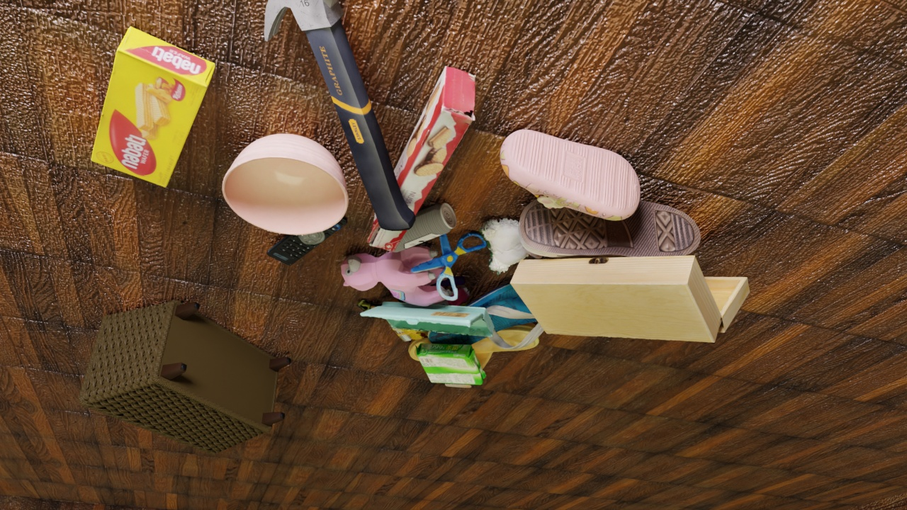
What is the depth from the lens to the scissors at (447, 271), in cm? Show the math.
Edges: (483, 238), (437, 291)
Real size across the line of sight ≈ 10.5 cm
Size in the image = √((483 − 437)² + (291 − 238)²) = 70 px
Focal length ≈ 650 px
Depth = focal length × real size ÷ size in the image = 650 × 10.5 ÷ 70 = 97.5 cm
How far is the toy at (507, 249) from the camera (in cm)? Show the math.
Edges: (492, 219), (505, 272)
Real size across the line of sight ≈ 8.1 cm
Size in the image = √((505 − 492)² + (272 − 219)²) = 55 px
Depth = focal length × real size ÷ size in the image = 650 × 8.1 ÷ 55 = 95.7 cm
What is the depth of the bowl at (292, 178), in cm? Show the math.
Edges: (221, 184), (346, 184)
Real size across the line of sight ≈ 15.7 cm
Size in the image = 346 − 221 = 125 px
Depth = focal length × real size ÷ size in the image = 650 × 15.7 ÷ 125 = 81.6 cm
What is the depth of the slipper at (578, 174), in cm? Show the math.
Edges: (500, 158), (640, 195)
Real size across the line of sight ≈ 18.3 cm
Size in the image = √((640 − 500)² + (195 − 158)²) = 145 px
Depth = focal length × real size ÷ size in the image = 650 × 18.3 ÷ 145 = 82.0 cm
